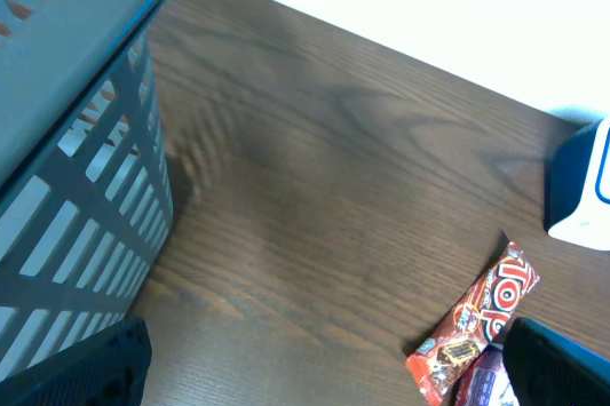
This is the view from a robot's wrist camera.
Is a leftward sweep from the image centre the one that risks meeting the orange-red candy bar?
No
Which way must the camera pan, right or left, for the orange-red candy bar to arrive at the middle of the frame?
Right
